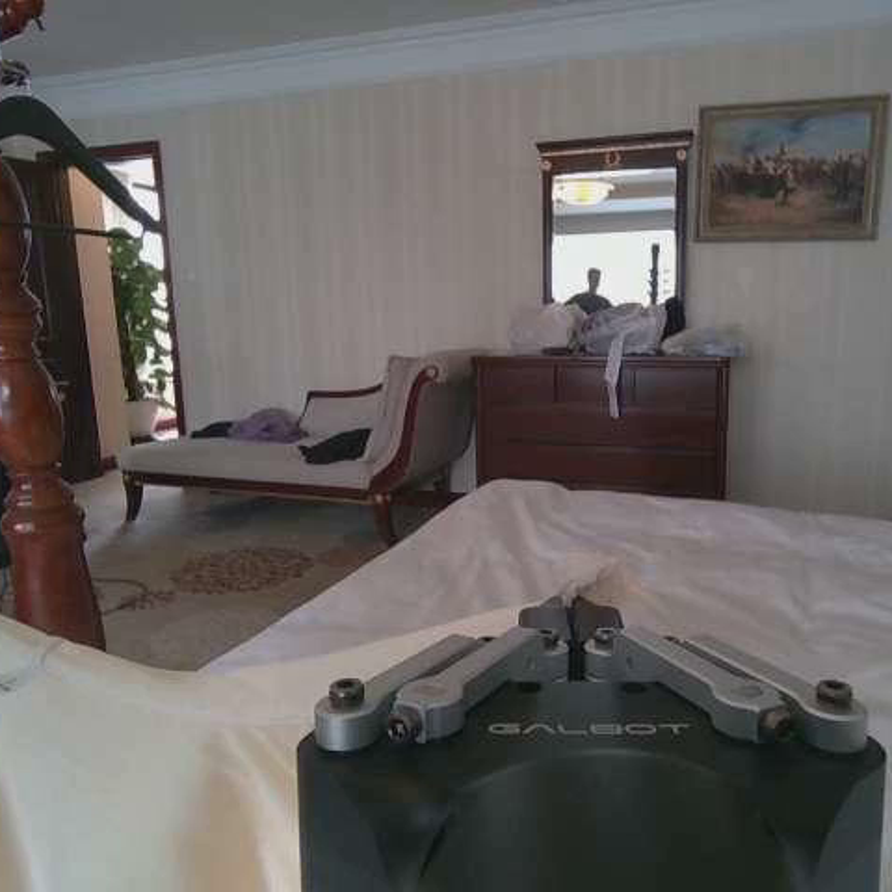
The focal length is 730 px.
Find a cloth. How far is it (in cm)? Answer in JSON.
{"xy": [270, 426], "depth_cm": 404.8}
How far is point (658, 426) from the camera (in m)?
3.23
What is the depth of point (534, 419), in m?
3.39
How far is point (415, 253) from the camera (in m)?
3.95
